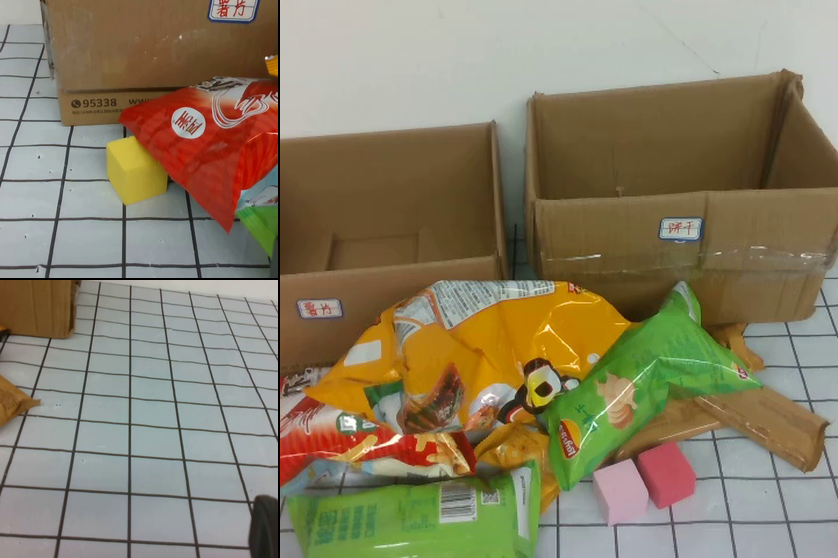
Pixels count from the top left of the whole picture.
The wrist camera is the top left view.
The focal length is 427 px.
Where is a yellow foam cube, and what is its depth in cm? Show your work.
Location: (135, 168)
Edge pixels: (124, 137), (145, 199)
Apparent size = √((145 − 124)² + (199 − 137)²) = 65 px
Real size ≈ 5.0 cm
Distance = focal length × real size ÷ apparent size = 427 × 5.0 ÷ 65 = 32.8 cm
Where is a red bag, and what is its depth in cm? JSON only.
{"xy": [232, 137], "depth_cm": 24.5}
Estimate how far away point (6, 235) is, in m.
0.31
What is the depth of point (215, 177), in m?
0.24
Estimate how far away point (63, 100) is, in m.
0.39
